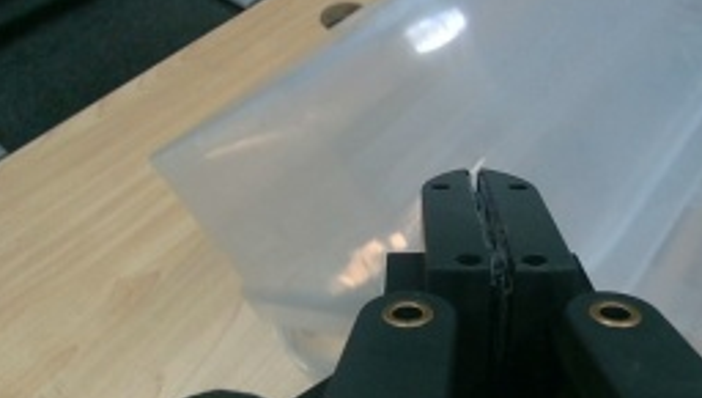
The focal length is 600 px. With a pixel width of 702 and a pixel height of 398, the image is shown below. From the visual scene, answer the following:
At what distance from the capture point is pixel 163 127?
513 millimetres

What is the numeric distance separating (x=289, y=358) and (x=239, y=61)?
29.7 centimetres

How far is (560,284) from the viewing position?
0.083 metres

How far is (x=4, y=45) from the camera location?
1.724 meters

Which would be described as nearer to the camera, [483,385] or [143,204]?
[483,385]

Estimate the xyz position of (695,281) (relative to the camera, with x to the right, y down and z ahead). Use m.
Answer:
(0.213, 0.051, 0.341)

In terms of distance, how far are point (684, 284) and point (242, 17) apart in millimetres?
464

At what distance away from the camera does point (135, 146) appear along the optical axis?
1.643 feet

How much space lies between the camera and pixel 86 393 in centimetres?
37.1

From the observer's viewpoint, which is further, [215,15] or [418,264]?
[215,15]

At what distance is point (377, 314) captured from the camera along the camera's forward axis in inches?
3.08

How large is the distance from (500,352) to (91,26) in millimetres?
1885

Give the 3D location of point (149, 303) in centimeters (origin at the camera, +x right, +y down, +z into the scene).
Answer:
(-13.1, 6.9, 40.7)

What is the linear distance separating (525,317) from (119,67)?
1.708m

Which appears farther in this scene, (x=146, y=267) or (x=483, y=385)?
(x=146, y=267)

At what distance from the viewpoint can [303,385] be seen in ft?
1.174

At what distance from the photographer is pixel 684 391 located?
0.189 feet

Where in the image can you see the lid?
(563, 78)
